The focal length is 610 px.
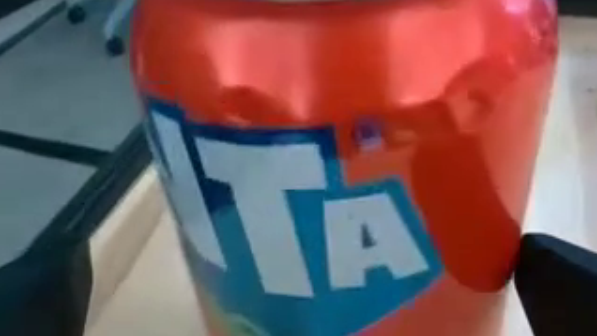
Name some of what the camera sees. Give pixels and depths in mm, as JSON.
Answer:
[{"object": "can", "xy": [350, 149], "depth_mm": 81}]

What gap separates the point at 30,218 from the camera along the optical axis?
4.817ft

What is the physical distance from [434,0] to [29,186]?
1655mm

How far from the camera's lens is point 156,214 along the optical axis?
22.1cm

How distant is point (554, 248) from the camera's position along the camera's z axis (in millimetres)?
101

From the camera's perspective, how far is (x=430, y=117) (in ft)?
0.263

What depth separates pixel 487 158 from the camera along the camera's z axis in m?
0.088

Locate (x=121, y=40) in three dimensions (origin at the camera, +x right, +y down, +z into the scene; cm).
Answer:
(-61.5, -44.2, 206.9)

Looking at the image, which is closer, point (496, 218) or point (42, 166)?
point (496, 218)

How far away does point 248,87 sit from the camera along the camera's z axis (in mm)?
79

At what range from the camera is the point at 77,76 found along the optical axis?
202.2 cm

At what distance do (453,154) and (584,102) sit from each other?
19.2cm

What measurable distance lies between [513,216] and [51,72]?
2.172m

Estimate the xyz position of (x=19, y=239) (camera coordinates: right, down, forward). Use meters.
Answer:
(-0.663, 0.169, 1.411)

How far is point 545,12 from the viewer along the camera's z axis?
0.088 meters

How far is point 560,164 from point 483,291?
5.25 inches

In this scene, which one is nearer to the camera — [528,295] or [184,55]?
[184,55]

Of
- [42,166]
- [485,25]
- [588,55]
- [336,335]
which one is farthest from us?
[42,166]
